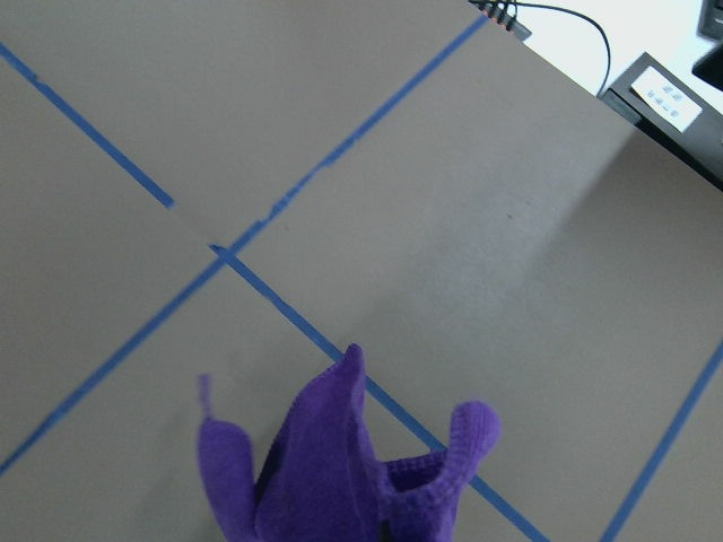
Prompt: Depth to the spot at (171, 225), please. In centimetres, please. Number only.
Response: 48.0

Prompt: Estimate how far from the lens the spot at (87, 197) is. In centimetres, please. Number only.
Response: 48.1

Prompt: Can you tell how far the spot at (196, 88) is from the camera, in centimetres? Number only.
Response: 52.9

Prompt: Farther one, the spot at (192, 157) or the spot at (95, 394)?
Response: spot at (192, 157)

